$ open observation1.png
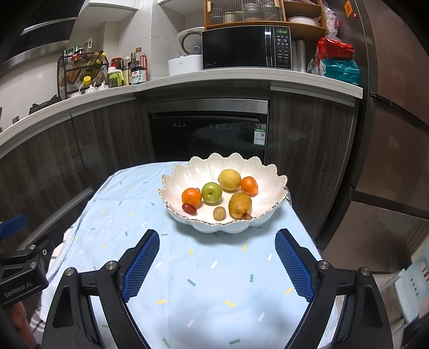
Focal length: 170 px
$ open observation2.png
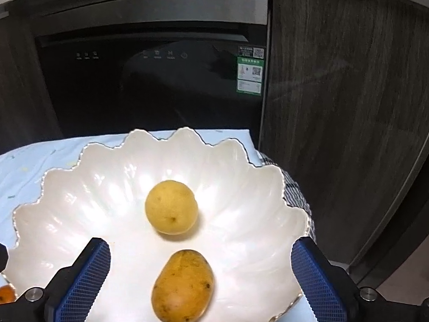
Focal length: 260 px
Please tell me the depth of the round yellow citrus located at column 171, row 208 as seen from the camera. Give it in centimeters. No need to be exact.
24 cm
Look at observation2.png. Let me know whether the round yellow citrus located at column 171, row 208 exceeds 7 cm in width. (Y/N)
N
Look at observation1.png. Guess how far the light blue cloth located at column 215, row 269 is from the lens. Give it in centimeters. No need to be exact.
25 cm
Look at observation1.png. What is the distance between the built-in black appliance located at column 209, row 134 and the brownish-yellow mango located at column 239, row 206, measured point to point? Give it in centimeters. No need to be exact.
44 cm
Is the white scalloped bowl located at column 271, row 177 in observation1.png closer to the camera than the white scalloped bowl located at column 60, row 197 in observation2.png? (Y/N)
N
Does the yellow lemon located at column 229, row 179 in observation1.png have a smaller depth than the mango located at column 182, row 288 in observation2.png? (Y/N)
N
